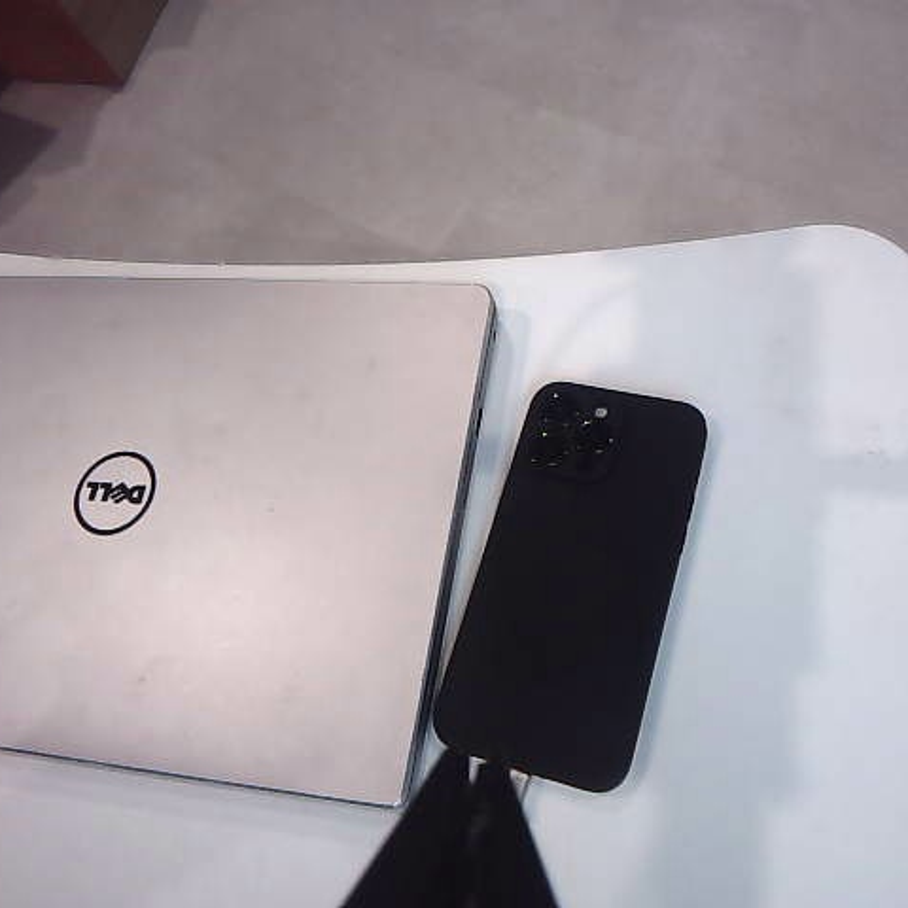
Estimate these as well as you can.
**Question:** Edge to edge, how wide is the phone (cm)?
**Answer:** 7.9 centimetres.

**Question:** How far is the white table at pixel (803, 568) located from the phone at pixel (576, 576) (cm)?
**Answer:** 9.2 centimetres.

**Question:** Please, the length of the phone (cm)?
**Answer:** 16.4 centimetres.

